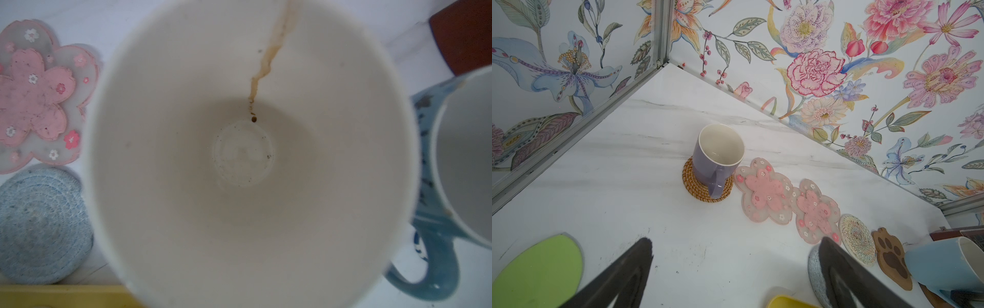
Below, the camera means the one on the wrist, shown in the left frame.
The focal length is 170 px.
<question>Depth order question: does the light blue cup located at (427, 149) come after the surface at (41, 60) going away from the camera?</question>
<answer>No.</answer>
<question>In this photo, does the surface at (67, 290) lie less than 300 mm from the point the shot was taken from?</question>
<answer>Yes.</answer>
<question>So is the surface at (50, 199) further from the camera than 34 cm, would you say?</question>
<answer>No.</answer>
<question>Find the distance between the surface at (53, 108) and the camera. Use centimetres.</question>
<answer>Maybe 18.4 cm.</answer>
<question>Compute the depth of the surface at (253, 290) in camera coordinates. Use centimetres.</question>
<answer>The surface at (253, 290) sits about 6.0 cm away.</answer>
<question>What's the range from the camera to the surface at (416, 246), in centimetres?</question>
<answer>About 18.5 cm from the camera.</answer>
